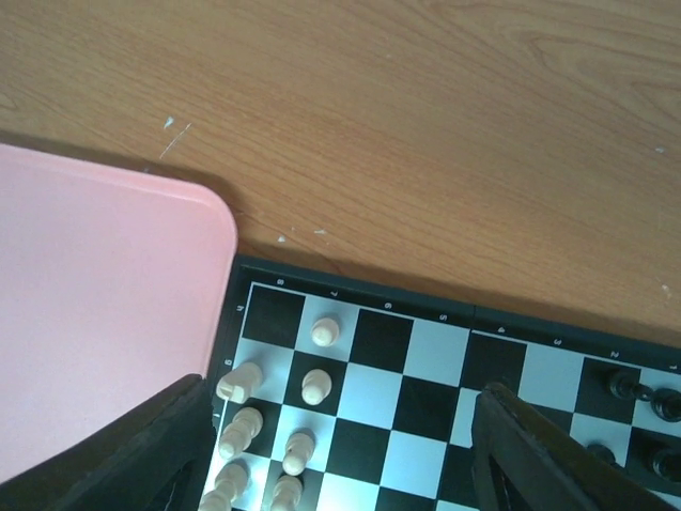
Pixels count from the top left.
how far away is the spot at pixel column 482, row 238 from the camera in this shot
25.4 cm
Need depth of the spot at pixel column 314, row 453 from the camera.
23.6 cm
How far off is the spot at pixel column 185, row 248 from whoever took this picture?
26.1 cm
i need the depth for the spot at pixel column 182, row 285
26.0 cm
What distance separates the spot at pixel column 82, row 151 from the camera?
27.2 cm
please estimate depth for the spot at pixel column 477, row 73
26.1 cm
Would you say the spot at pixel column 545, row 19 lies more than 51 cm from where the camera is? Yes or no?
no
